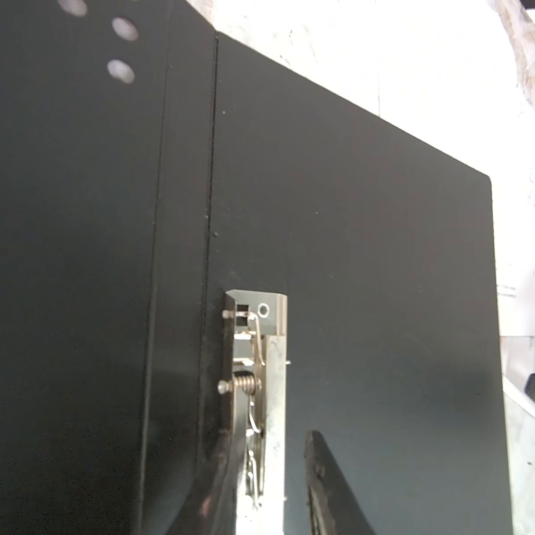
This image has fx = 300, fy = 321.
How far is the clip located at column 262, row 370 from the tool's pointing line, up or down, in the wrist camera image? Answer: You need 0.3 inches up.
Compute the lateral displacement of the clip located at column 262, row 370 from the center of the fingertips. Answer: 0.1 inches to the left.
Along the gripper's forward direction, how far do the fingertips have left to the clip located at column 262, row 370? Answer: Roughly 1.0 inches ahead of the tips.
